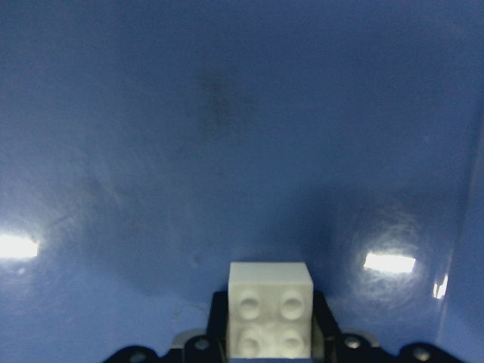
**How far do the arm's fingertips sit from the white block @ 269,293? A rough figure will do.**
0.03m.

